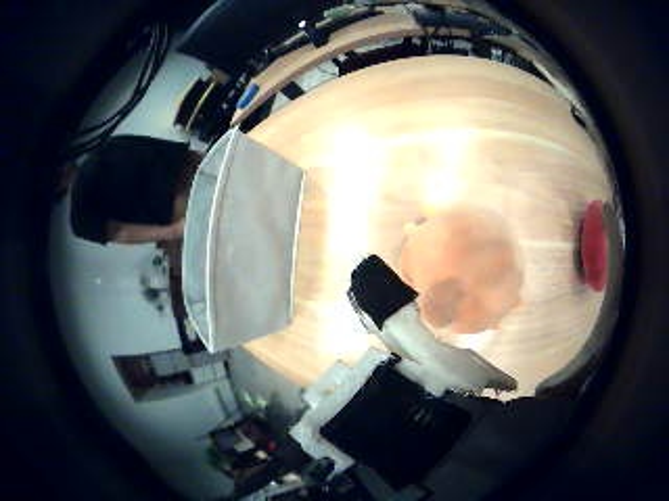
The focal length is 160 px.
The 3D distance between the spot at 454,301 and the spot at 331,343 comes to 22 cm.
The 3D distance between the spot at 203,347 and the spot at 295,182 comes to 288 cm.
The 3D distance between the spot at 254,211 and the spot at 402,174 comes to 22 cm.
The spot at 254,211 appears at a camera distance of 21 cm.
